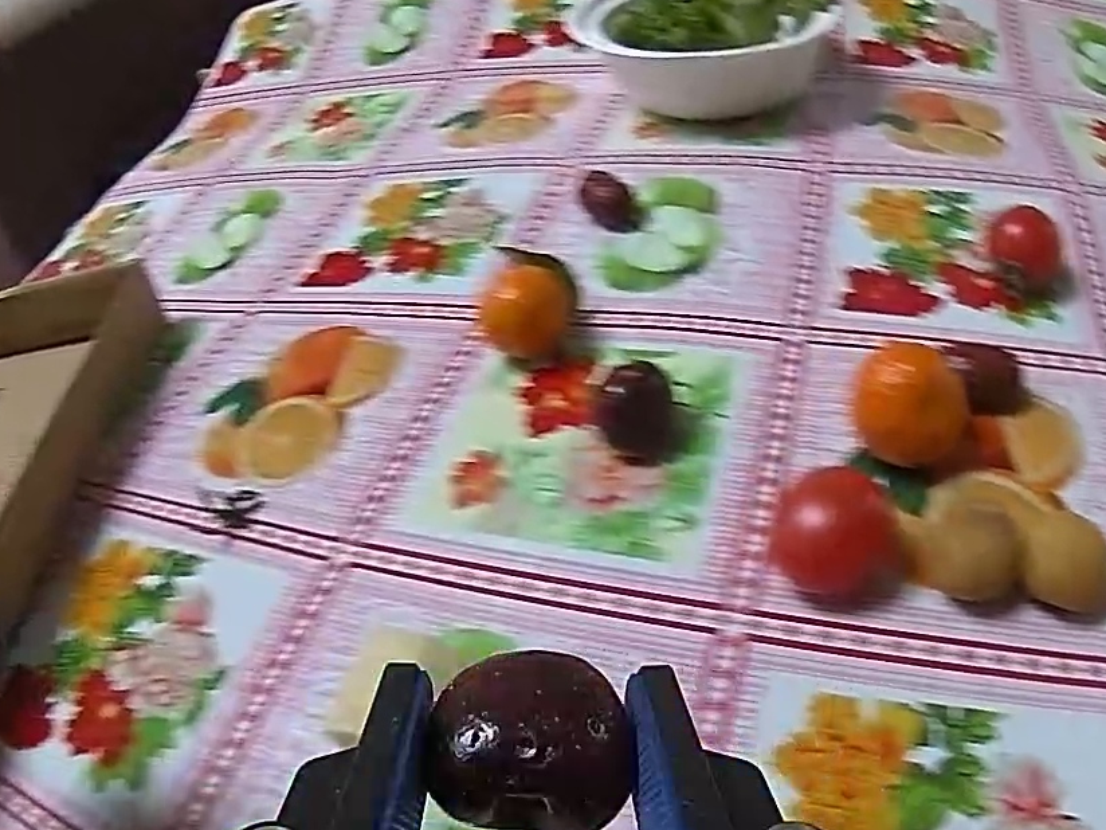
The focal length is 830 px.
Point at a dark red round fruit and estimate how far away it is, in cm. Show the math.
Pixel: (832, 536)
Edge pixels: (835, 465), (835, 602)
Size in the image = 602 - 465 = 137 px
Actual size ≈ 3.5 cm
Depth = focal length * actual size / size in the image = 830 * 3.5 / 137 = 21.2 cm
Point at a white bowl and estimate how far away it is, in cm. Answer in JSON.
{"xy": [675, 81], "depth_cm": 36.8}
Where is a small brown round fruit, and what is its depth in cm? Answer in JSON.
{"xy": [526, 736], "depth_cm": 10.7}
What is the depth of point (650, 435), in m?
0.251
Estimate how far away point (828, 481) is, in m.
0.201
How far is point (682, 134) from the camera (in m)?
0.396
